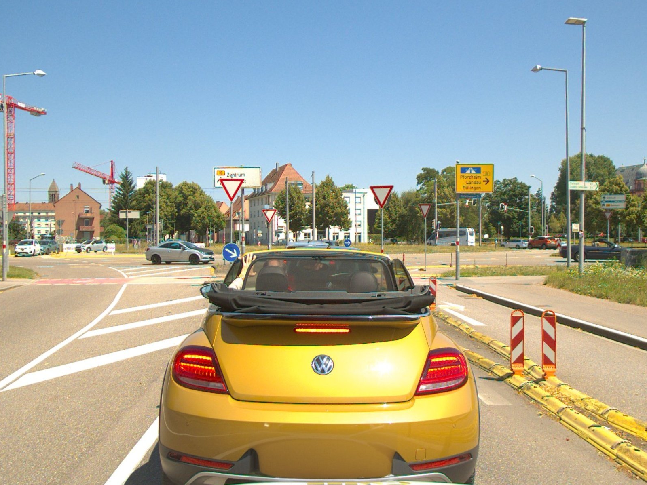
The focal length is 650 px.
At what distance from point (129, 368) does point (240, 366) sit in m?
4.97

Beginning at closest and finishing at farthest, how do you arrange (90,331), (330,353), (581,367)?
1. (330,353)
2. (581,367)
3. (90,331)

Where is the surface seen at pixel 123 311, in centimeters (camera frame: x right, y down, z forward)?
(-449, 147, 1467)

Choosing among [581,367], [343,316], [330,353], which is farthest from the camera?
[581,367]

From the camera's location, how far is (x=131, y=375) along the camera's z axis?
24.1 ft

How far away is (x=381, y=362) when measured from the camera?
3.30 meters

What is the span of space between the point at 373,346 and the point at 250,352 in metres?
0.64

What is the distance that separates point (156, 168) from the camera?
230 ft

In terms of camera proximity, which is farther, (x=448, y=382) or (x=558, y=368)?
(x=558, y=368)

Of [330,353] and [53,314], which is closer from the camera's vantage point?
[330,353]

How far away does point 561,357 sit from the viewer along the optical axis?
883 cm

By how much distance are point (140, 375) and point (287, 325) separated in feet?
14.9

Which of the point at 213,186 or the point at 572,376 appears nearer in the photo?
the point at 572,376

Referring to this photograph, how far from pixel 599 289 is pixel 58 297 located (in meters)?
14.9

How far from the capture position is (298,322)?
3329mm

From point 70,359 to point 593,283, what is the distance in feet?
44.6

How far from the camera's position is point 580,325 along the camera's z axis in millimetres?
12123

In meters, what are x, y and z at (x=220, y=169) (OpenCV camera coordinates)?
(-3.98, -2.70, 25.27)

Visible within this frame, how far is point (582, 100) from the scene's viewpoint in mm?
20854

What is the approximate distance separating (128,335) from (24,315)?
5143 millimetres

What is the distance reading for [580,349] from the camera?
31.0ft

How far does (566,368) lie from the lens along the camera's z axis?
7576 mm

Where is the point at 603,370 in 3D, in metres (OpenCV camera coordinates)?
(3.37, 1.48, 7.87)
